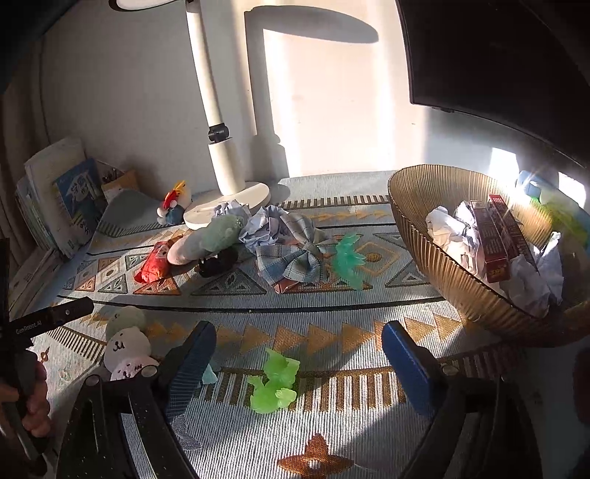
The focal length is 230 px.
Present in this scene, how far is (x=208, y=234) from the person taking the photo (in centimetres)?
22.9

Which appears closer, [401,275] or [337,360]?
[337,360]

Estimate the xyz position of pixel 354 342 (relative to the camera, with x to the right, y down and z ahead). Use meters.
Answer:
(0.044, 0.062, 0.164)

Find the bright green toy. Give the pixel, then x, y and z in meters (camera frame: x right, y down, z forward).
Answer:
[275, 381], at (-0.014, 0.079, 0.134)

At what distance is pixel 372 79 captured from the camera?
29.3 cm

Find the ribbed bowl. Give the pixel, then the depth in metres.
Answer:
(443, 269), 0.114 metres

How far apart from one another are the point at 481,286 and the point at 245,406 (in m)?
0.164

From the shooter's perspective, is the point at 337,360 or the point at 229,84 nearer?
the point at 337,360

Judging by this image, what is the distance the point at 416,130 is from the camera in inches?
13.53

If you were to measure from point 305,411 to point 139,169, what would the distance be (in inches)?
23.72

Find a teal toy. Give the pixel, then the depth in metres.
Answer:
(349,260), 0.181 metres

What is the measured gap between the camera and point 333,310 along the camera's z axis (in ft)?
0.626

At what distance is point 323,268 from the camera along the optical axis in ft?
0.669

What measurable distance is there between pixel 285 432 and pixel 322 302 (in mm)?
115

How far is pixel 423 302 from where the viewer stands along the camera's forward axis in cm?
17.9

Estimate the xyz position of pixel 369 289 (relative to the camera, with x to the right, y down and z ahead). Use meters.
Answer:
(0.067, 0.026, 0.202)

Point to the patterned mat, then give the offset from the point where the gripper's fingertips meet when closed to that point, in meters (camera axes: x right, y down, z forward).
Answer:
(369,354), offset (0.052, 0.032, 0.024)

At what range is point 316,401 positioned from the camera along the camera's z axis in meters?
0.132

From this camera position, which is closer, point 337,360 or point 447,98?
point 337,360

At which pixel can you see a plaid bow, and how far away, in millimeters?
[290, 258], 199 millimeters

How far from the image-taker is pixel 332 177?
0.418 meters

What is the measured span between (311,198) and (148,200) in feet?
1.310
